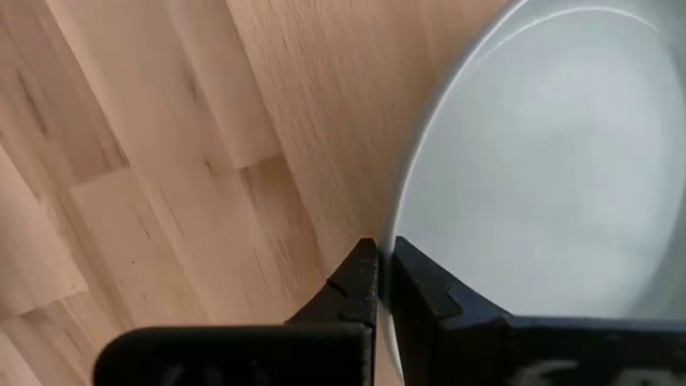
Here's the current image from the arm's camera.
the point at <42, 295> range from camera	6 in
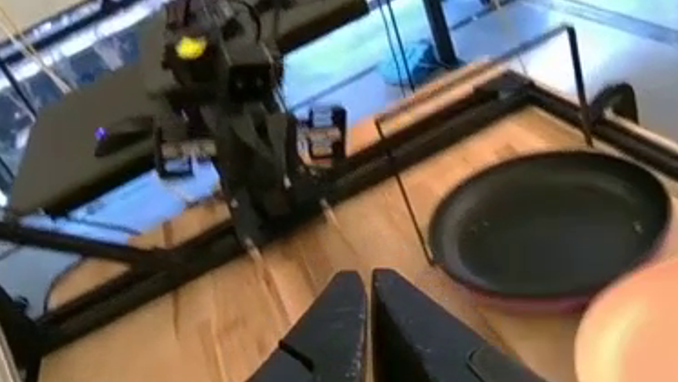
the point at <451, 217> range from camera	22 in
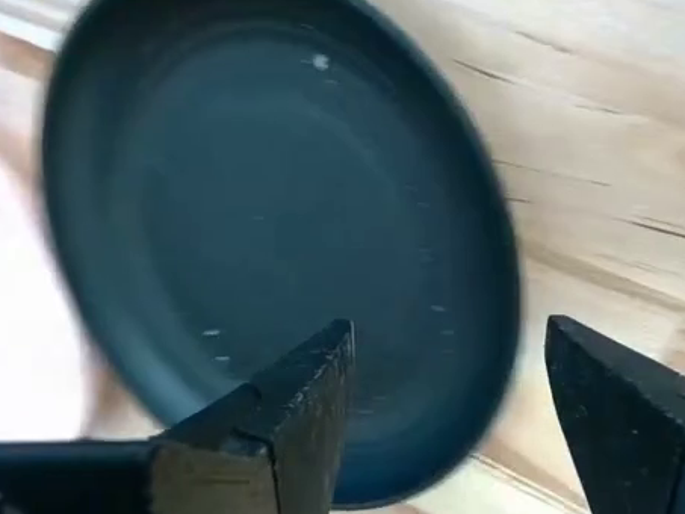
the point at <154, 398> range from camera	9 in
